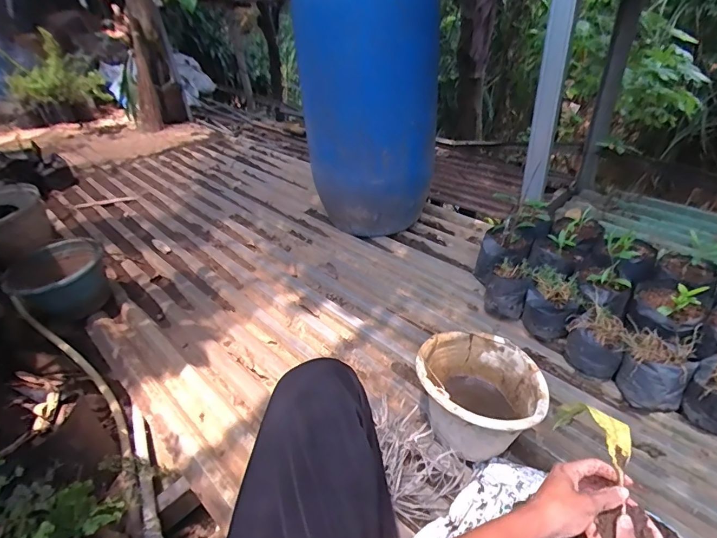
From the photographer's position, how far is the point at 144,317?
1.236 metres

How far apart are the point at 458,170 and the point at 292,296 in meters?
1.136

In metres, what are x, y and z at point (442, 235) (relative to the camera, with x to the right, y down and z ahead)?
(0.314, -0.124, 1.534)

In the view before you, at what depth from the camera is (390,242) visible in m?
1.537

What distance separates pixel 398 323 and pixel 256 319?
0.400 meters

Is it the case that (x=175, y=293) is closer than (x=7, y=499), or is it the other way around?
(x=7, y=499)

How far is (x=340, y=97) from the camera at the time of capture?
129.6cm

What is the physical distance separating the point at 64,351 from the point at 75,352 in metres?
0.026

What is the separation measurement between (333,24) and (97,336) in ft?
3.560

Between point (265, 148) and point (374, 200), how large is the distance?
4.007ft

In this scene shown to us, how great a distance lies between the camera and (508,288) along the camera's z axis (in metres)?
1.087

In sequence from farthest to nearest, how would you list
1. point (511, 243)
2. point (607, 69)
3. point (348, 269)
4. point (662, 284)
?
1. point (607, 69)
2. point (348, 269)
3. point (511, 243)
4. point (662, 284)

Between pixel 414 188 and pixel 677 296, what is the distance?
2.719 ft

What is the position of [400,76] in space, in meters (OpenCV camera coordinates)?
(0.136, -0.609, 1.313)

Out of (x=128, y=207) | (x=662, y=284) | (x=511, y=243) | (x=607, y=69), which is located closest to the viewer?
(x=662, y=284)

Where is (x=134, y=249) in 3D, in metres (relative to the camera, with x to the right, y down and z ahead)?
(-0.803, -0.071, 1.565)

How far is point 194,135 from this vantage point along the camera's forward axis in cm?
252.9

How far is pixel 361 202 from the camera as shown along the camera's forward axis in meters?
1.440

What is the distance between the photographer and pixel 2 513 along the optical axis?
65.0 centimetres

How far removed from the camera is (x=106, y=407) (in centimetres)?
104.3

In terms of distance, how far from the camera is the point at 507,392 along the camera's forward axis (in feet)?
2.757

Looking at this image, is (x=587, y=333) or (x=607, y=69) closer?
(x=587, y=333)

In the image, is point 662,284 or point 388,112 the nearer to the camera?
point 662,284
